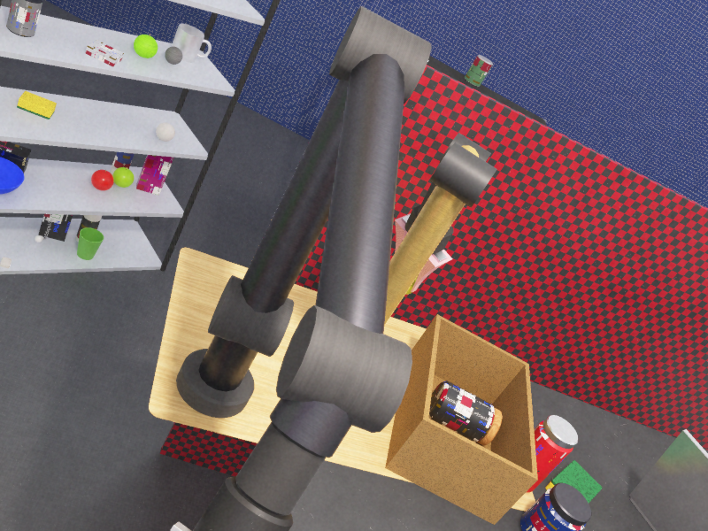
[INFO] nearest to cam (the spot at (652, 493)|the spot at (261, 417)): The spot at (261, 417).
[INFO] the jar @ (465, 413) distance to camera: 119.9 centimetres.
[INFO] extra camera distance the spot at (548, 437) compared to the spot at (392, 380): 56.1 centimetres.
